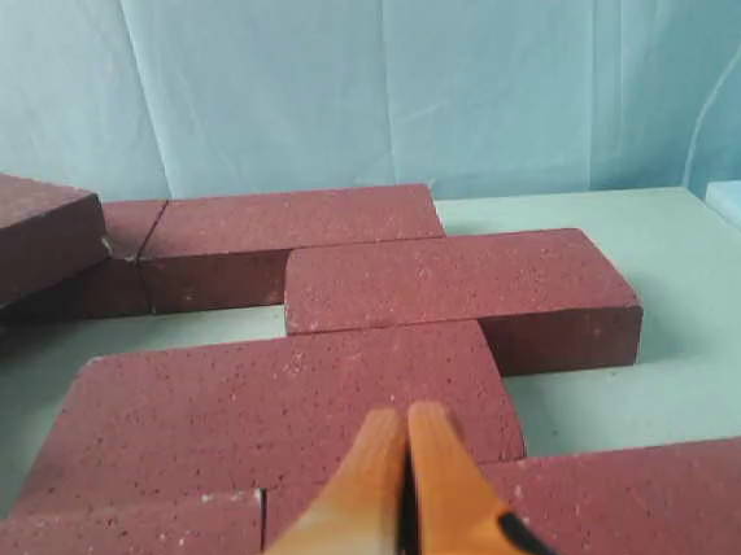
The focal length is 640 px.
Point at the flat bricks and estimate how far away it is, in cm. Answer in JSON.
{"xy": [287, 396], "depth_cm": 34.6}
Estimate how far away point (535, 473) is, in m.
0.287
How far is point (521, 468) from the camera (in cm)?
29.0
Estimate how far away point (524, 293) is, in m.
0.431
